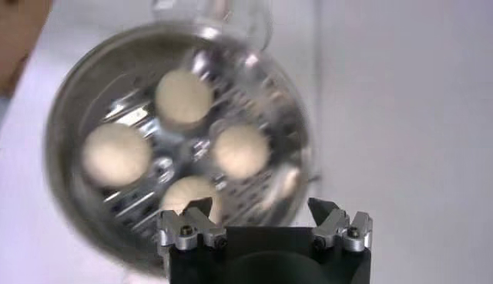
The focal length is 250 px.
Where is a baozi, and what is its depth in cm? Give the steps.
Pixel: (183, 96)
Edge pixels: (158, 84), (205, 114)
Span in pixels = √((205 - 158)² + (114 - 84)²) = 56 px
Actual span ≈ 7.6 cm
Distance = focal length · actual span / span in pixels = 250 · 7.6 / 56 = 33.9 cm
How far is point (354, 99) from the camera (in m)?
0.515
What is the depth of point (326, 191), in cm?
54.0
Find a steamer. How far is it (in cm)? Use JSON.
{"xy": [62, 154], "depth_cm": 26.6}
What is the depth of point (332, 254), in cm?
14.5
